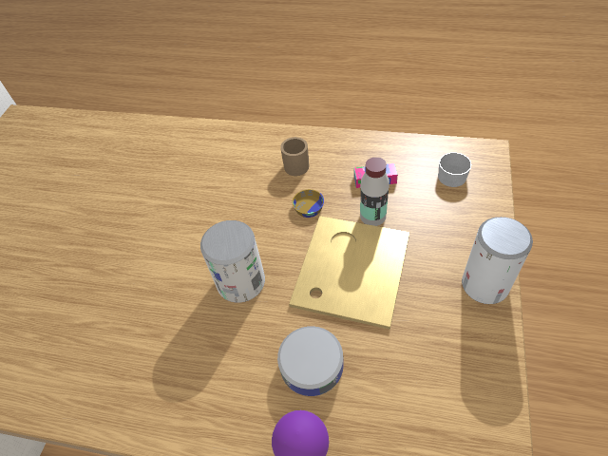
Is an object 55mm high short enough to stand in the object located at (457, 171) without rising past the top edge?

no

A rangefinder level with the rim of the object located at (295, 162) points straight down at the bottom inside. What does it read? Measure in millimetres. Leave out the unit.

45

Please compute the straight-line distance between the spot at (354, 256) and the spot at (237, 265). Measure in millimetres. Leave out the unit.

194

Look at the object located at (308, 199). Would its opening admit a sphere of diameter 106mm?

no

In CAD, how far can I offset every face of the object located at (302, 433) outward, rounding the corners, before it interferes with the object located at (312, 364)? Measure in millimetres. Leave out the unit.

29

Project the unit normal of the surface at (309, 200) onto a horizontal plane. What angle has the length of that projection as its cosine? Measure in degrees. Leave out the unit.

88

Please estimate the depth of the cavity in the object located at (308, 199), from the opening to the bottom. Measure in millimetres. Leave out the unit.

11

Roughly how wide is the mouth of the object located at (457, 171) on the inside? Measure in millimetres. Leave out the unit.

50

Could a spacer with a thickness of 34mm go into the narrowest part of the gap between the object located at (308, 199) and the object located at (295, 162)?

yes

